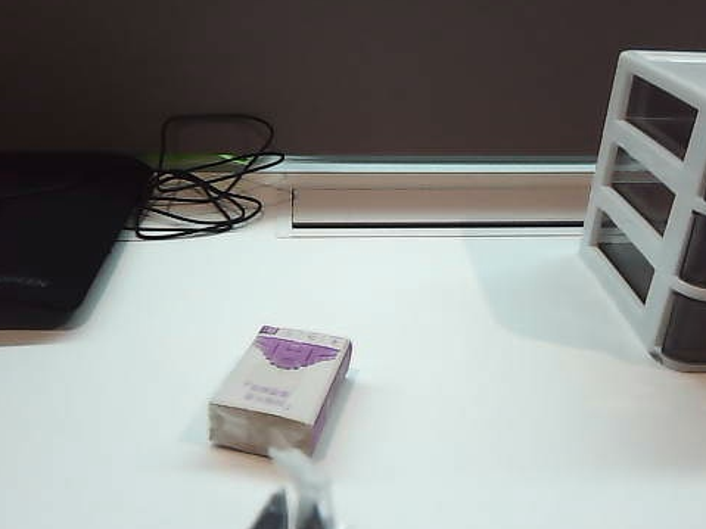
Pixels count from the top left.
> Determine whether the spot at x=62, y=276 or the spot at x=84, y=400 is closer to the camera. Use a full sentence.
Looking at the spot at x=62, y=276 and the spot at x=84, y=400, the camera sits closer to the spot at x=84, y=400.
> Estimate the camera's range to the spot at x=258, y=195. Give it in m. Use a full sentence.
The range from the camera to the spot at x=258, y=195 is 0.638 m.
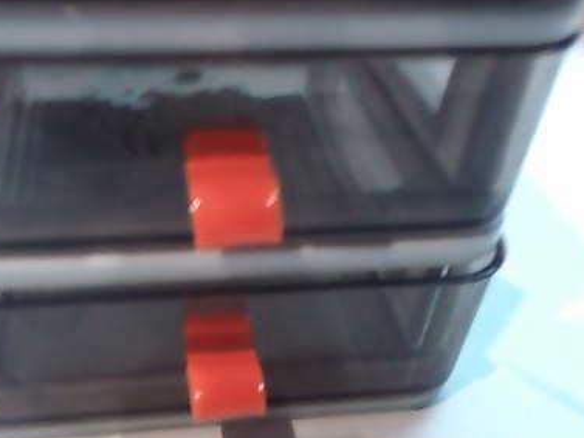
> Determine whether the spot at x=185, y=414 or the spot at x=569, y=2 is closer to the camera. Use a full sentence.
Looking at the spot at x=185, y=414 and the spot at x=569, y=2, the camera sits closer to the spot at x=569, y=2.
> Estimate the camera's range to the spot at x=465, y=96. Give it in m. Use a full sentence.
The range from the camera to the spot at x=465, y=96 is 0.122 m.
